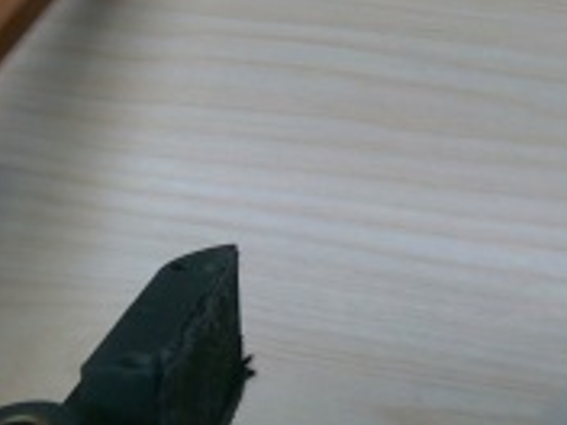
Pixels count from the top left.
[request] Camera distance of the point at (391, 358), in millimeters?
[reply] 172 millimeters
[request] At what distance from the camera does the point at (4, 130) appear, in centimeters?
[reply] 23.1 centimeters
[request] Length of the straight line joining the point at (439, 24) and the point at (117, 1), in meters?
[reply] 0.111 meters
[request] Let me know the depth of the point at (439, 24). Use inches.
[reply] 8.9 inches
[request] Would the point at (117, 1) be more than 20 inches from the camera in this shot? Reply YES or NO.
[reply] NO
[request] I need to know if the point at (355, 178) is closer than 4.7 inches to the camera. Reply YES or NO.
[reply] NO
